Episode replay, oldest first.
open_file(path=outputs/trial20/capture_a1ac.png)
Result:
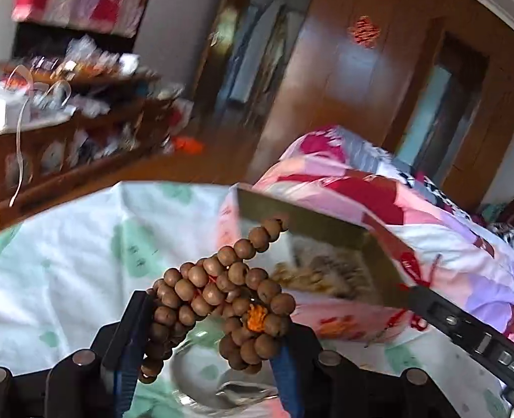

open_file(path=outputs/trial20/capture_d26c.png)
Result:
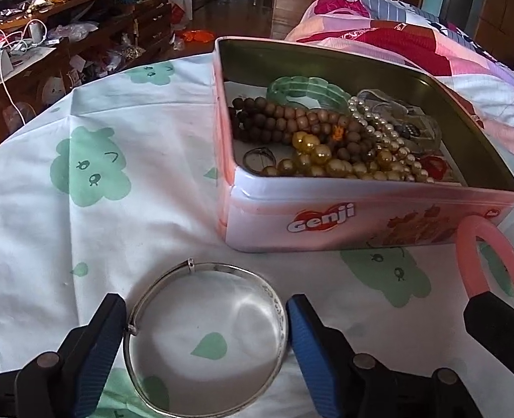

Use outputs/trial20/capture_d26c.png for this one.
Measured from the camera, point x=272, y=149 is 0.2 m away.
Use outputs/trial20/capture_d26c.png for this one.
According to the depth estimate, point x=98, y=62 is 1.2 m from the camera.
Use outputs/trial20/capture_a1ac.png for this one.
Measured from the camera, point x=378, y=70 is 2.7 m away.
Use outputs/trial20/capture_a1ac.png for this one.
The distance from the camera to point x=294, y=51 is 2.8 m.
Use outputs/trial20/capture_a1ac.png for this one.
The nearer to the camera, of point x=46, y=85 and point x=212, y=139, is point x=46, y=85.
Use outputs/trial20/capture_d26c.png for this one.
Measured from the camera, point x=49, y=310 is 0.1 m away.
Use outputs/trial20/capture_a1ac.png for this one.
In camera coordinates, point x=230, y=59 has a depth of 3.6 m.
